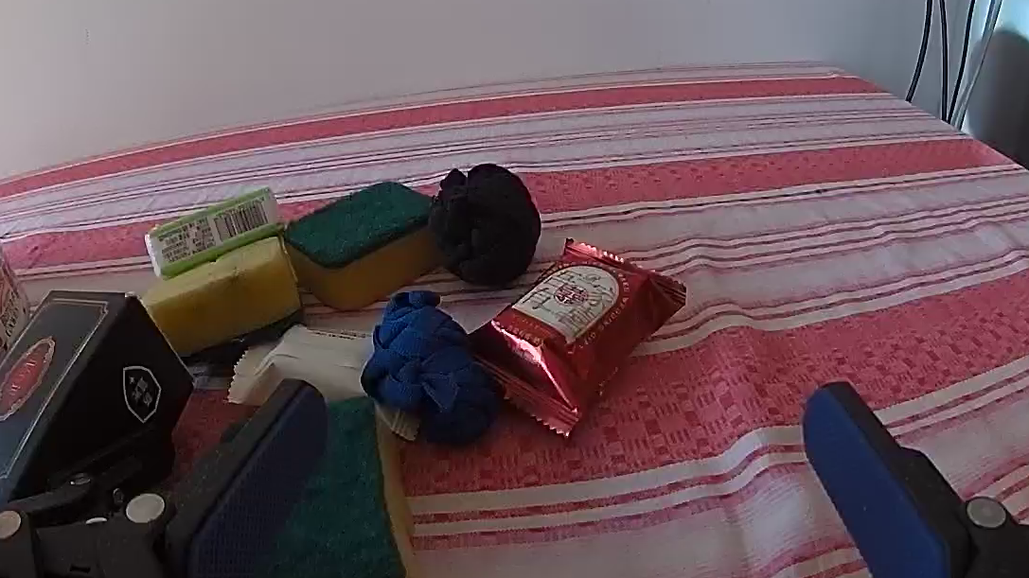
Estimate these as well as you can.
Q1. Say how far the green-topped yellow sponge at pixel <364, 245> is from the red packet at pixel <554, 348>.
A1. 104 mm

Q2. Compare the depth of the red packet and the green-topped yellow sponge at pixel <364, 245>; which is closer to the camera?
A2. The red packet

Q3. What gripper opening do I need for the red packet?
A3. 39 mm

